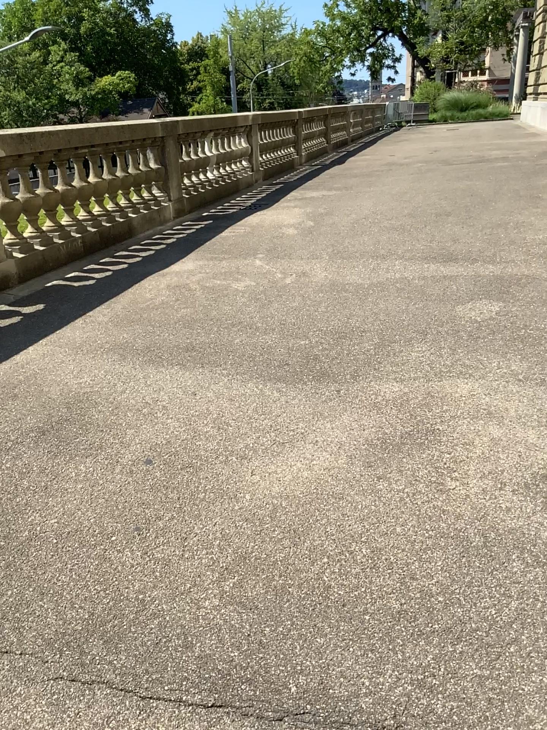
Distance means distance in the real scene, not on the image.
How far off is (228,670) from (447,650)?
1.65ft

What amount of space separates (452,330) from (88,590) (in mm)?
2332

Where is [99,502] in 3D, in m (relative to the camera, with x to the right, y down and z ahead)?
(-0.57, 0.48, 1.99)

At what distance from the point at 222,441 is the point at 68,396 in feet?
2.85

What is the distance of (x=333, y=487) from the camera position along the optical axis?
202cm

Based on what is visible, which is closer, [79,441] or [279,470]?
[279,470]

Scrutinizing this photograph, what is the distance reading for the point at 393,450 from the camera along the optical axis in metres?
2.21

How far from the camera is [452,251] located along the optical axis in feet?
15.5

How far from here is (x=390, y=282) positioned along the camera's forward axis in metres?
4.12

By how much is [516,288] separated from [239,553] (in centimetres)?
286

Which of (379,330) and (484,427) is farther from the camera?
(379,330)

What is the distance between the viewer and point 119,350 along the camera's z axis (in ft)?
10.7

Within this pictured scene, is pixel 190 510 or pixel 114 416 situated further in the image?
pixel 114 416

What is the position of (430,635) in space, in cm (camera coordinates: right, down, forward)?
(37, 66, 144)

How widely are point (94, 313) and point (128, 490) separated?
6.92ft

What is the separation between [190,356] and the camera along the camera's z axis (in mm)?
3143

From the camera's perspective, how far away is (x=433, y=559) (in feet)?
5.51

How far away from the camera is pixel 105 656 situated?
1.41m

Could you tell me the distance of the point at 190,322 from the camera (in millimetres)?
3619

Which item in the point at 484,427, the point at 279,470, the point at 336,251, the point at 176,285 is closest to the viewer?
the point at 279,470

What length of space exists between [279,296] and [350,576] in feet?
8.31

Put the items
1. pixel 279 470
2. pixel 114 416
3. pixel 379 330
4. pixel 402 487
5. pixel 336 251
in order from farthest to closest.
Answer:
pixel 336 251 → pixel 379 330 → pixel 114 416 → pixel 279 470 → pixel 402 487

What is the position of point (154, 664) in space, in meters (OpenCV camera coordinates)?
(-0.27, 0.70, 1.38)
